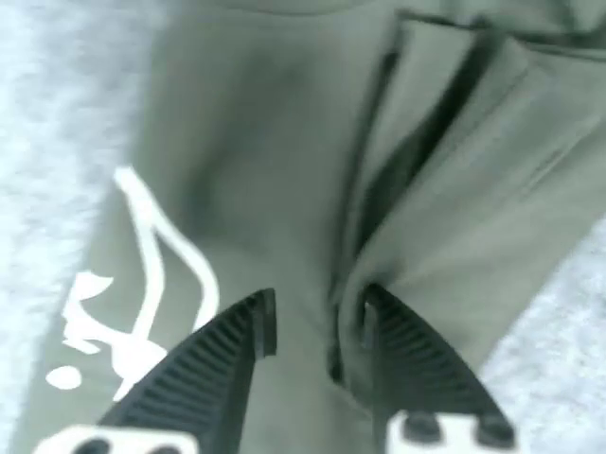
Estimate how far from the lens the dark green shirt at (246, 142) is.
~4.9 inches.
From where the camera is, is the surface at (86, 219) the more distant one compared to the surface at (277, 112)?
Yes.
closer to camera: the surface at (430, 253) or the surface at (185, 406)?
The surface at (185, 406).
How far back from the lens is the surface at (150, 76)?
~5.0 inches.
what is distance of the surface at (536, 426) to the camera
~6.1 inches.
